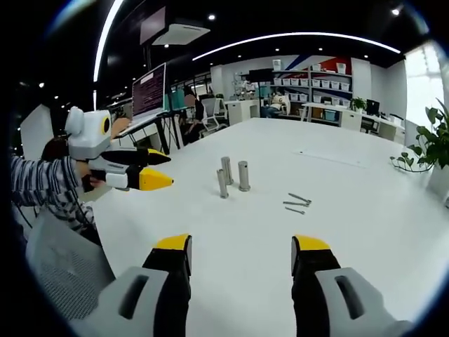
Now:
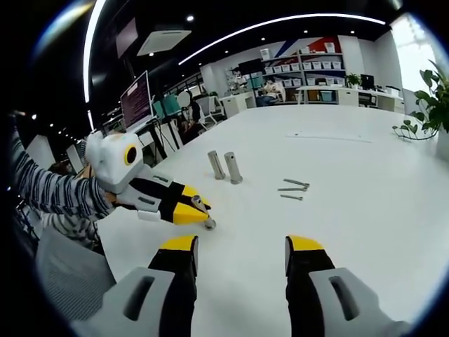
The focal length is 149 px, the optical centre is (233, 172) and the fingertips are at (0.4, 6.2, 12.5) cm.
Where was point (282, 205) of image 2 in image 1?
[286, 217]
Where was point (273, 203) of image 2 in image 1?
[277, 215]
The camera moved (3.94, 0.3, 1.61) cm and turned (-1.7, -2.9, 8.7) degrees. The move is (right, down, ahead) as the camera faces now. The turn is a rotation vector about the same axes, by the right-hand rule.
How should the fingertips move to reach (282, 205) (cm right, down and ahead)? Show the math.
In image 1: (286, 217)
Lens distortion: too large to triangulate
Depth by eye ≈ 22.5 cm
Right of the camera ≈ 7.9 cm
Down from the camera ≈ 5.4 cm
From the fingertips = (right, down, depth) - fingertips = (7.9, 5.4, 22.5) - (0.4, 6.2, 12.5) = (7.5, -0.8, 10.0) cm
Is that point where the fingertips would close? no
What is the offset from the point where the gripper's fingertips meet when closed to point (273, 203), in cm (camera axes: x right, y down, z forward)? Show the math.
In image 1: (277, 215)
Lens distortion: too large to triangulate
Depth by eye ≈ 23.5 cm
Right of the camera ≈ 6.5 cm
Down from the camera ≈ 5.2 cm
From the fingertips = (right, down, depth) - fingertips = (6.5, 5.2, 23.5) - (0.4, 6.2, 12.5) = (6.1, -1.0, 11.0) cm
Is that point where the fingertips would close? no
